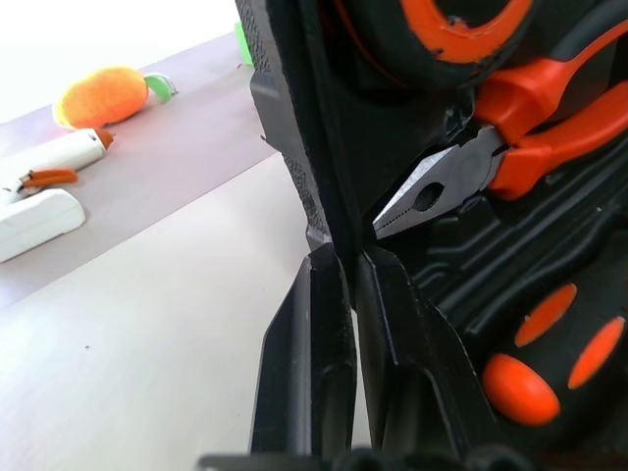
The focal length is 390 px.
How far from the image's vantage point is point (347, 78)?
0.080 metres

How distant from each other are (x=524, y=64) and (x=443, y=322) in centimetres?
7.9

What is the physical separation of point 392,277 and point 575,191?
92mm

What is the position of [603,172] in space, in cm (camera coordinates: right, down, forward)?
(9.9, -2.2, 13.2)

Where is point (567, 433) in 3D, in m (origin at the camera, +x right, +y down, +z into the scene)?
(0.062, 0.049, 0.095)

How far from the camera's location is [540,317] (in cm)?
11.1

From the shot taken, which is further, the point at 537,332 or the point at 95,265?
the point at 95,265

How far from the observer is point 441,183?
113 millimetres

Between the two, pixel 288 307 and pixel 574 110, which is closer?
pixel 288 307

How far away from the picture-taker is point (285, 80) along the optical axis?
67 millimetres

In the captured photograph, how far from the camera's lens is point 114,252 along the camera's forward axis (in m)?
0.222

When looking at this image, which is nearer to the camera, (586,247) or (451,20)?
(451,20)

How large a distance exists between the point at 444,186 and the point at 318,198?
49 millimetres

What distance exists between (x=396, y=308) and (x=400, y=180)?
50 millimetres

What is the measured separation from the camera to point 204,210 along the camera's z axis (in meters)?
0.232

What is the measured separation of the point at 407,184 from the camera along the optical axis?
10.9 cm

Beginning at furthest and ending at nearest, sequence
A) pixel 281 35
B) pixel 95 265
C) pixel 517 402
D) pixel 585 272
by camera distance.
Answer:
pixel 95 265, pixel 585 272, pixel 517 402, pixel 281 35

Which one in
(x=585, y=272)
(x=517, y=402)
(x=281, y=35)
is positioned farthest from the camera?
(x=585, y=272)

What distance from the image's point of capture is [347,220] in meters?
0.087

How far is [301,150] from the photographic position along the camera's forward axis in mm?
77

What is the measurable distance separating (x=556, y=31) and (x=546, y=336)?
8.1 centimetres

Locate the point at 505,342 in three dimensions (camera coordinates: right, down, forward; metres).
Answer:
(0.054, 0.030, 0.109)

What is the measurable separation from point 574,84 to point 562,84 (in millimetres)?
12
